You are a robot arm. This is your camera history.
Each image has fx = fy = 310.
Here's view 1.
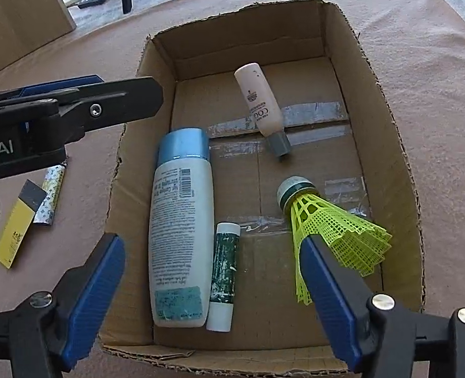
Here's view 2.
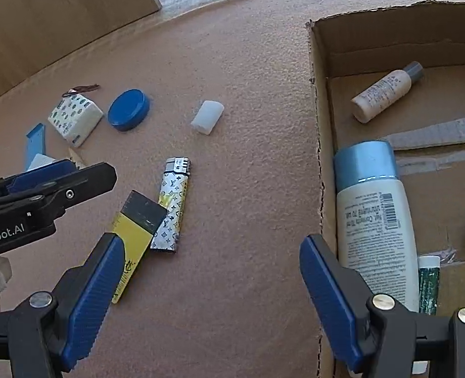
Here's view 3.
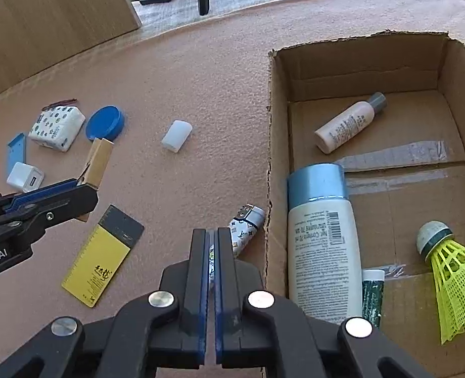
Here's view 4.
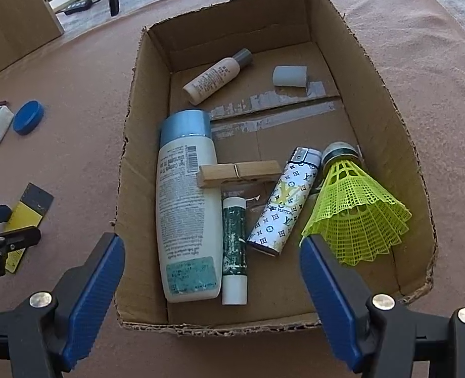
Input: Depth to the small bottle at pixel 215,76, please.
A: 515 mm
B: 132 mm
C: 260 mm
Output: C
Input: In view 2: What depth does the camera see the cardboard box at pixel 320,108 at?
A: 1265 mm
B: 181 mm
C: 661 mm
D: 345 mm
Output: B
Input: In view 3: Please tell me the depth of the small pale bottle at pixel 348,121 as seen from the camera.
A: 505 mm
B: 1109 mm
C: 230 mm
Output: C
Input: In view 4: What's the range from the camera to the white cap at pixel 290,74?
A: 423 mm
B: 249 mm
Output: B
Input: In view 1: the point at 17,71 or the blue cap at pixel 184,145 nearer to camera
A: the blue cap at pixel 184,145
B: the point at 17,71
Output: A
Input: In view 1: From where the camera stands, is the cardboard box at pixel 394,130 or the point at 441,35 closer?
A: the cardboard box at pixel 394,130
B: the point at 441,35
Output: A
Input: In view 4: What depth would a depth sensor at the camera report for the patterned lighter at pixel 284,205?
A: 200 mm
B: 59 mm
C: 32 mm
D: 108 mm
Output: A
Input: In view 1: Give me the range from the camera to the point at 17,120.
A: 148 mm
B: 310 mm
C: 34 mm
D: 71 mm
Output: D
